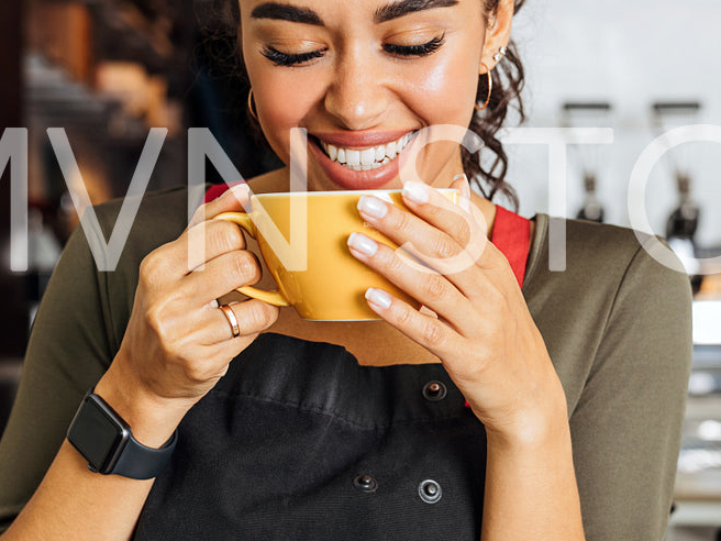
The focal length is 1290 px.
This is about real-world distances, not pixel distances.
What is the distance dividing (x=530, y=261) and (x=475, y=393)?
0.78 ft

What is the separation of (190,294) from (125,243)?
12.7 inches

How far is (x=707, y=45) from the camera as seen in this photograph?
3.80 meters

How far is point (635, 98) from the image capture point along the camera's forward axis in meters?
3.83

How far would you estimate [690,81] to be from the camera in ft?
12.5

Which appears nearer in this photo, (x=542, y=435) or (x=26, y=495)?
(x=542, y=435)

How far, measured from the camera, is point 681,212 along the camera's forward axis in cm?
337

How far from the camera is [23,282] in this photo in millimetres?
4420

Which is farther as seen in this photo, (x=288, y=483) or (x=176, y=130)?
(x=176, y=130)

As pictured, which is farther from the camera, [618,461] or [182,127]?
[182,127]

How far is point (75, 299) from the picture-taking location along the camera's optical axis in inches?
40.2

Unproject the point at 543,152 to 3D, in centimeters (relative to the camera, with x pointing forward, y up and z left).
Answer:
(378, 35, -54)

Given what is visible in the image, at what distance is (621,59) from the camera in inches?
151

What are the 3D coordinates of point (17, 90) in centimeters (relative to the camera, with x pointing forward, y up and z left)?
(423, 59, 113)

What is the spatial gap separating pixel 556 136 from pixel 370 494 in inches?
118

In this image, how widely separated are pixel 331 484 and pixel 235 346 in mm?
150

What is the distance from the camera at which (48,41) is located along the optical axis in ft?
15.6

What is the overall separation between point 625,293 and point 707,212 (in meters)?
2.91

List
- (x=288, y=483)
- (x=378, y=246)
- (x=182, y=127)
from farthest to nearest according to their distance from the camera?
(x=182, y=127) → (x=288, y=483) → (x=378, y=246)

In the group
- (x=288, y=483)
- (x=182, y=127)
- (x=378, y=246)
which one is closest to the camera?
(x=378, y=246)

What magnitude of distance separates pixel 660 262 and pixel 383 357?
0.26 m

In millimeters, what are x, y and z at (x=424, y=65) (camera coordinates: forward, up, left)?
(932, 150, -47)

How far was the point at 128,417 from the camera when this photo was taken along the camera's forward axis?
82 cm
